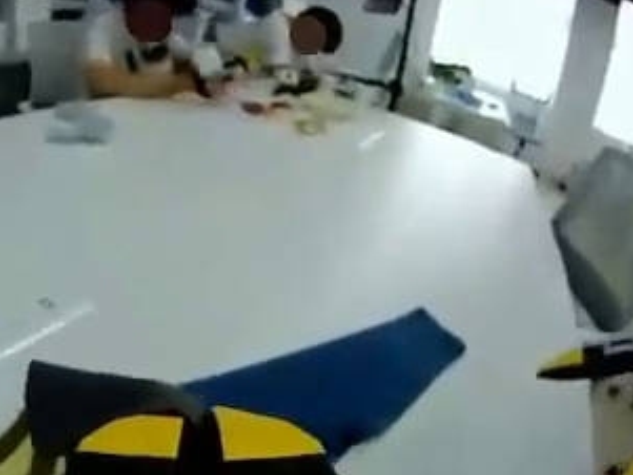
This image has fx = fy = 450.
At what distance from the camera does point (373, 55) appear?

about 517.4 centimetres

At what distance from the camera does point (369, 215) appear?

about 79.4 centimetres

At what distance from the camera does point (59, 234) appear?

about 48.6 centimetres

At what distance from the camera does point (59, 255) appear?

about 45.3 centimetres

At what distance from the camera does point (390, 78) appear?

about 212.6 centimetres

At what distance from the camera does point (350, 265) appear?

about 61.8 centimetres

